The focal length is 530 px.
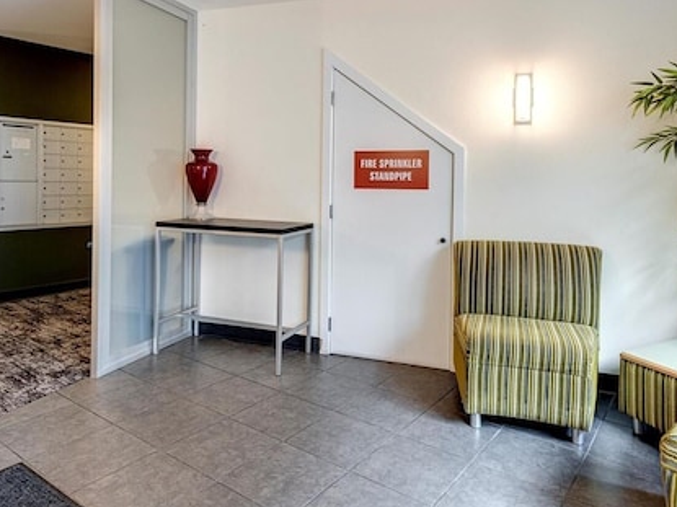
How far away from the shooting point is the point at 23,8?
4087mm

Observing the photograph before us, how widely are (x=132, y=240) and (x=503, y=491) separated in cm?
279

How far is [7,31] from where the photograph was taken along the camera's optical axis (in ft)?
15.7

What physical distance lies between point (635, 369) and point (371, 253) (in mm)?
1778

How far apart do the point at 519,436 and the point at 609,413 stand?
671 millimetres

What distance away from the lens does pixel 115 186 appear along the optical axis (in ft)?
11.3

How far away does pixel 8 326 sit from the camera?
448cm

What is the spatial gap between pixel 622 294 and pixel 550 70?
1.41 m

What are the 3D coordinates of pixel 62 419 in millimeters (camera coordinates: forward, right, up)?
(2808, -1427, -861)

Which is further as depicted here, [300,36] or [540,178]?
[300,36]

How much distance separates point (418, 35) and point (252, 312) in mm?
2359

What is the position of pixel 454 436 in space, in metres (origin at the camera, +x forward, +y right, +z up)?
(2.64, 0.58, -0.91)

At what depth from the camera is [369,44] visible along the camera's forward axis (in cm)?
356

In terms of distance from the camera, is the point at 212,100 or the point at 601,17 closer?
the point at 601,17

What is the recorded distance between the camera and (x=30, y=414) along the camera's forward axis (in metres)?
2.87

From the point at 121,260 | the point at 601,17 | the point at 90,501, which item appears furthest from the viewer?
the point at 121,260

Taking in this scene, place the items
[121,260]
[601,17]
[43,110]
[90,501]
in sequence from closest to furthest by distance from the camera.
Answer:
[90,501] → [601,17] → [121,260] → [43,110]

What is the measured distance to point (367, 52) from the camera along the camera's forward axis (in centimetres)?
356

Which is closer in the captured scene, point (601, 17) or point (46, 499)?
point (46, 499)

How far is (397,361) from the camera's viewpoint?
12.1 feet

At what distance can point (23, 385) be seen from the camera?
3.25 metres

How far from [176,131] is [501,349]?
9.36 feet

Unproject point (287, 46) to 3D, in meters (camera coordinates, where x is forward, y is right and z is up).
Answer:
(3.80, -0.37, 1.51)
